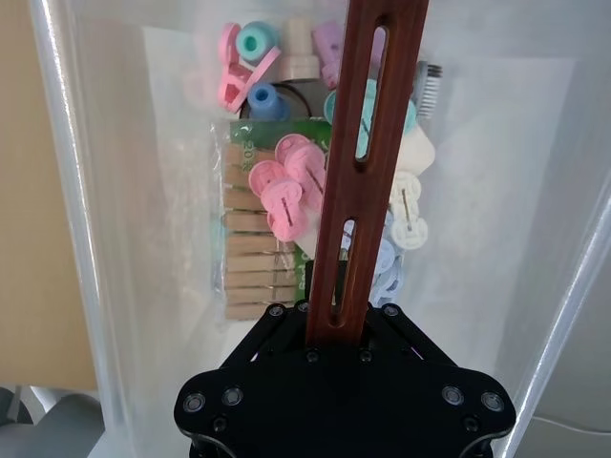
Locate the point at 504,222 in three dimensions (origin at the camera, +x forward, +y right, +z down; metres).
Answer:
(0.297, 0.160, -0.005)

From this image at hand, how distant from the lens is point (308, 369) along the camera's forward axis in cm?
11.7

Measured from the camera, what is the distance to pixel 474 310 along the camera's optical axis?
332 mm

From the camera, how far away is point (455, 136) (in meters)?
0.279

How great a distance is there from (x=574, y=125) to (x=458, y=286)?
150 mm

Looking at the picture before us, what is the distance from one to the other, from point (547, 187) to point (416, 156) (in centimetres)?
10.8

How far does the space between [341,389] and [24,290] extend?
434 millimetres

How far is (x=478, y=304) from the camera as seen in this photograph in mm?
329

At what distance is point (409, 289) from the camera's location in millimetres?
327

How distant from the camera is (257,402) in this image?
107mm

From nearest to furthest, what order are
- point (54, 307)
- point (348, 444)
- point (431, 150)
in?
point (348, 444), point (431, 150), point (54, 307)

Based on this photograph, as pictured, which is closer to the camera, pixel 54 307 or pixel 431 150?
pixel 431 150

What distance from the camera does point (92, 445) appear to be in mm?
476

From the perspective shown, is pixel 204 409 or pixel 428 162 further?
pixel 428 162

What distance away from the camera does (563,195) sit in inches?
11.31

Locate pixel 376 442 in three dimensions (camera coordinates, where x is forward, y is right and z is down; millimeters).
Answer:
(97, 19, 56)

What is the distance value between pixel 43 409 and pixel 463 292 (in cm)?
57.4

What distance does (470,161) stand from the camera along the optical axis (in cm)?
28.4

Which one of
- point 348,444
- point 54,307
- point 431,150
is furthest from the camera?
point 54,307

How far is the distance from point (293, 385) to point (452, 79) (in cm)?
24.4

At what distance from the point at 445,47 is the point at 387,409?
0.813ft

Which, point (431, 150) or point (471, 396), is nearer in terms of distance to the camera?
point (471, 396)

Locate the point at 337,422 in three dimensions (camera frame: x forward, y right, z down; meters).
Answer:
(0.102, 0.009, 0.053)
